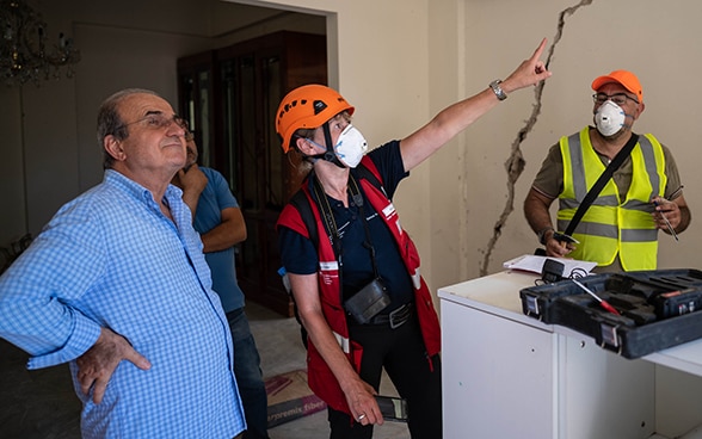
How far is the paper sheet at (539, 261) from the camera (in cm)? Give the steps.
Edges: (506, 261), (592, 270)
Real size ≈ 23.8 cm
Size in pixels = √((592 − 506)² + (270 − 261)²) = 86 px
Focal length ≈ 540 px
Distance = focal length × real size / size in pixels = 540 × 23.8 / 86 = 149.4 cm
